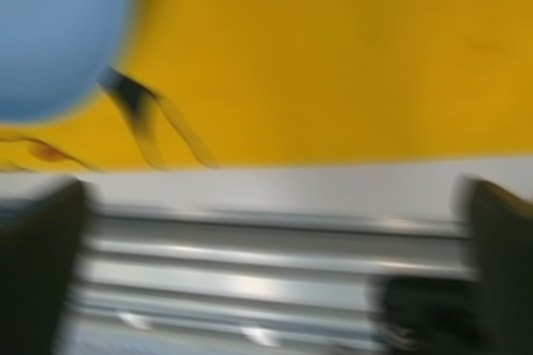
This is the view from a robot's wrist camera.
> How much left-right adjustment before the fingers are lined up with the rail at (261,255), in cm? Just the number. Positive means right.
-1.3
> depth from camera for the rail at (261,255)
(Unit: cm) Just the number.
36.5
